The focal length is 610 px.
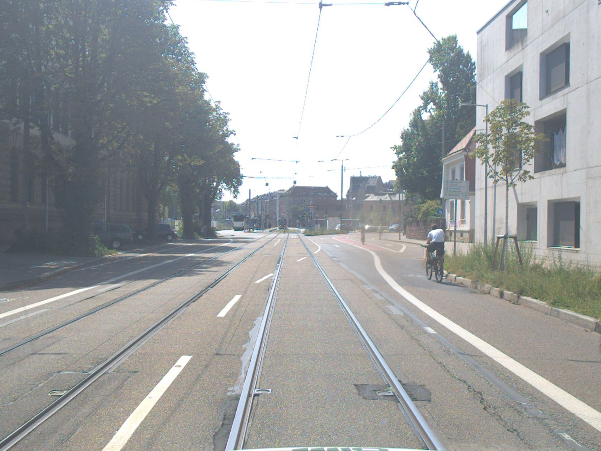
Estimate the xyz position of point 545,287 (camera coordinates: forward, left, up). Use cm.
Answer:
(1270, -514, -124)

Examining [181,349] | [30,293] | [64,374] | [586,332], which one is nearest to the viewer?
[64,374]

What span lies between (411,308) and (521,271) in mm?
4485

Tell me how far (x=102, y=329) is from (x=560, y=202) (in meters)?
23.7

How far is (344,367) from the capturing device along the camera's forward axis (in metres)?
6.70

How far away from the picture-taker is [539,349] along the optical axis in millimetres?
7893

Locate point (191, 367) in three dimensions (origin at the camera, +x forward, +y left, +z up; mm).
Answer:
(6698, 1204, -1484)

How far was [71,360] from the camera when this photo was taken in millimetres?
7019

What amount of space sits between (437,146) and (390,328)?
67.1 m

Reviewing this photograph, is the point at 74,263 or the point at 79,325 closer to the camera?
the point at 79,325

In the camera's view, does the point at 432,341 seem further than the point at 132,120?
No

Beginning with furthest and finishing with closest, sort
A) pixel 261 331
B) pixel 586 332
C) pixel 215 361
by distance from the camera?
pixel 586 332 → pixel 261 331 → pixel 215 361

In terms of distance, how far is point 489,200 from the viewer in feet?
120

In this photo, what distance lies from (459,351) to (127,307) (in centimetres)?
634

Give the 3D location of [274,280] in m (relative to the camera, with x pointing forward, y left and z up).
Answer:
(16.80, 0.72, -1.45)

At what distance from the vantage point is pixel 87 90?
2879 centimetres

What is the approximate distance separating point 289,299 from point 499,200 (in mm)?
25440

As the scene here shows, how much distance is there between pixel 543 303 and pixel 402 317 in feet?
11.8

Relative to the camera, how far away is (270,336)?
27.9 ft

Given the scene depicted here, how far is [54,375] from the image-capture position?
6263mm

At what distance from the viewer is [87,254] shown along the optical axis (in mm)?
28321

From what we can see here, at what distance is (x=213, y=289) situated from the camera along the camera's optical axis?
1446cm

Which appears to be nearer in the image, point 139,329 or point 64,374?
point 64,374
